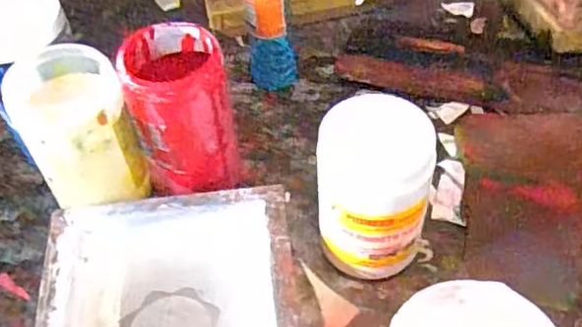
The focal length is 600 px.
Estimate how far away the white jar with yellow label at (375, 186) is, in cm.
52.3
